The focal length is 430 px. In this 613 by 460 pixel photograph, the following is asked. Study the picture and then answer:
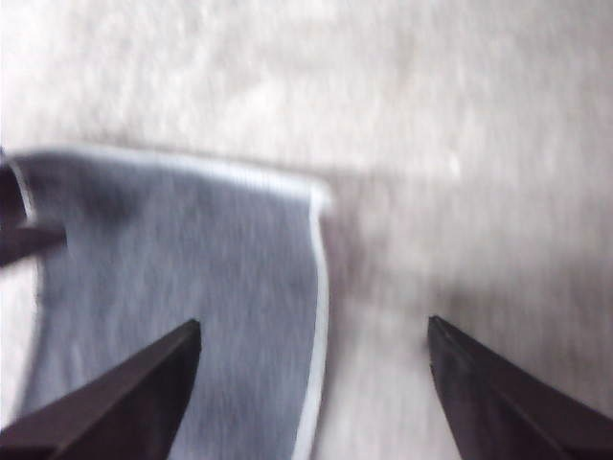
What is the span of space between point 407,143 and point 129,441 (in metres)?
0.112

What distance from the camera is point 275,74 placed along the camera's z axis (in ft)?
0.615

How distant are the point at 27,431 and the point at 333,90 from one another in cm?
13.9

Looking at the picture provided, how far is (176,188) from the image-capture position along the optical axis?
0.222 metres

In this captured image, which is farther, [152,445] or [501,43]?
[501,43]

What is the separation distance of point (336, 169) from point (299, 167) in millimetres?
19

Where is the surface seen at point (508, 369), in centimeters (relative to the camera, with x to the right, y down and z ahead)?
(4.1, 3.0, 9.3)

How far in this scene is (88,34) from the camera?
0.324 meters

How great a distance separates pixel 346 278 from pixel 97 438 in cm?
9.1

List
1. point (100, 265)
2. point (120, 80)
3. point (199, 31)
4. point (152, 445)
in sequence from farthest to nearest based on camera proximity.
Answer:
point (120, 80) → point (100, 265) → point (199, 31) → point (152, 445)

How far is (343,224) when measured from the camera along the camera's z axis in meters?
0.153

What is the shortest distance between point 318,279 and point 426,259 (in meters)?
0.042

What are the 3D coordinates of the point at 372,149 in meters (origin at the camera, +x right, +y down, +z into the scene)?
(0.020, -0.028, 0.150)

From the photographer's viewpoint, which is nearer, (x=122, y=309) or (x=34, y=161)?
(x=122, y=309)

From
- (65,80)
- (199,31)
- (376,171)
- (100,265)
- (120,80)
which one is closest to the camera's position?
(376,171)

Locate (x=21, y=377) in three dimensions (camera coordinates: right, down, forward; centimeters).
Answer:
(-20.9, 10.6, 30.9)

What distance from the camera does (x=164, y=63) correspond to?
248mm

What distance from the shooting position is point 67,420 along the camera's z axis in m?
0.074

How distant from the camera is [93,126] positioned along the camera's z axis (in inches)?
11.60

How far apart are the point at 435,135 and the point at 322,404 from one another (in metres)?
0.097

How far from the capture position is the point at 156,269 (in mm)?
221

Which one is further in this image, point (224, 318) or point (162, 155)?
point (162, 155)

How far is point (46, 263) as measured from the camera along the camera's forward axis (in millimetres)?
309
